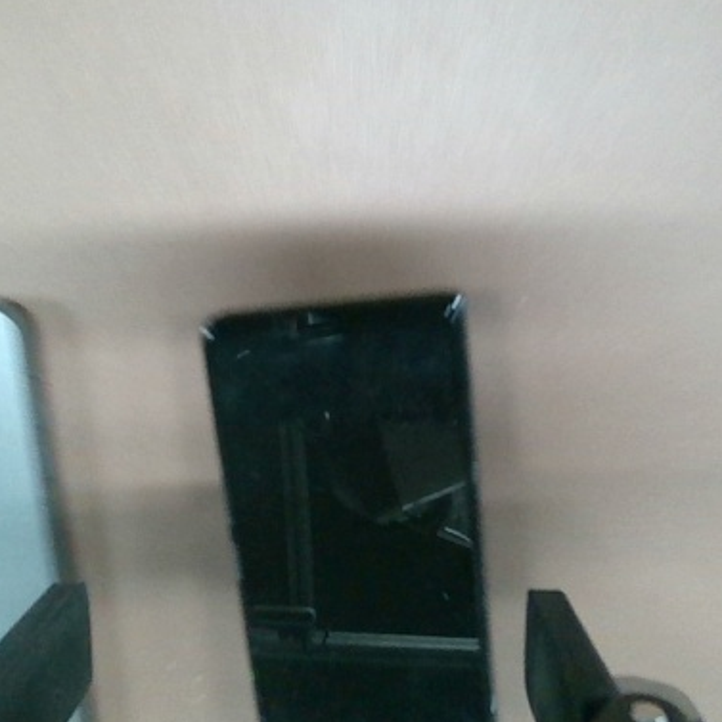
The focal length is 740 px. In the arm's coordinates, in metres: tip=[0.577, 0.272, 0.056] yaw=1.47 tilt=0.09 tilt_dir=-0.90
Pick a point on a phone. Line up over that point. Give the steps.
Phone: at (357, 527)
Where the gripper would land: (333, 527)
Offset right in the image: about 0.007 m
Offset up in the image: about 0.001 m
Image right, in the arm's axes = (cos(yaw), sin(yaw)) = (cos(1.47), sin(1.47)) = (0.101, 0.995)
Image up, in the arm's axes = (-sin(yaw), cos(yaw)) = (-0.995, 0.101)
Move = offset right * image right + offset up * image up = 0.007 * (0.101, 0.995) + 0.001 * (-0.995, 0.101) = (0.000, 0.007) m
Goal = tip + move = (0.577, 0.272) + (0.000, 0.007) = (0.577, 0.279) m
Distance to move = sqrt(0.000^2 + 0.007^2) = 0.007 m
Lined up before the move (within 0.02 m)? 0.007 < 0.02, so yes
